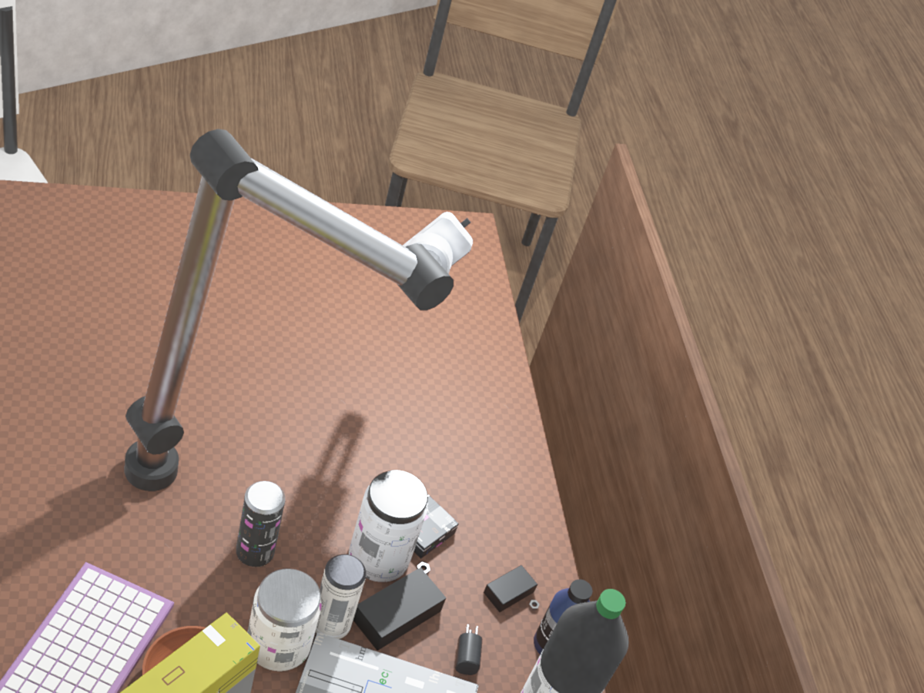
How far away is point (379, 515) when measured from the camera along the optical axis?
1699mm

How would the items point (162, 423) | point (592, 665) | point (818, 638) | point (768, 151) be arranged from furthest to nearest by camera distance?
1. point (768, 151)
2. point (818, 638)
3. point (162, 423)
4. point (592, 665)

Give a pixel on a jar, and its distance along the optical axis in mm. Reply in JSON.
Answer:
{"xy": [285, 618], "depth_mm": 1593}

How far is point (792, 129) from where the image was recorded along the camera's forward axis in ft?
14.253

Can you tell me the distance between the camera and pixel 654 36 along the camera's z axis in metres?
4.552

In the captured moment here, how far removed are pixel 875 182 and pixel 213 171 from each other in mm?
3242

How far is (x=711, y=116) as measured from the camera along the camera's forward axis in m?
4.290

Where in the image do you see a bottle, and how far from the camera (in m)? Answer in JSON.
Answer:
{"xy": [582, 648], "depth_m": 1.509}

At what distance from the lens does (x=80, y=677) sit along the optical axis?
1.596m

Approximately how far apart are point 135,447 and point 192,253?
398 millimetres

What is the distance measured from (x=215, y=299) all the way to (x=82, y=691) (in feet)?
2.348

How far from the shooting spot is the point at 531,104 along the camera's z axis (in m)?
3.315

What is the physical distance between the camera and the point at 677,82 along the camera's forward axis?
4.383 m

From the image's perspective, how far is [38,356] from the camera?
193.7 centimetres

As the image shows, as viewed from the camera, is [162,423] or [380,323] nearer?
[162,423]

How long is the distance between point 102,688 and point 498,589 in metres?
0.545

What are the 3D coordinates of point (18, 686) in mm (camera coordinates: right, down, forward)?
(-537, 412, 1571)

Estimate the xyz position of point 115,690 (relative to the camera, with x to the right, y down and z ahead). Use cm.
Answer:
(-42.7, 42.4, 159.8)

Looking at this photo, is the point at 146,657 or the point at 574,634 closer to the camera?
the point at 574,634
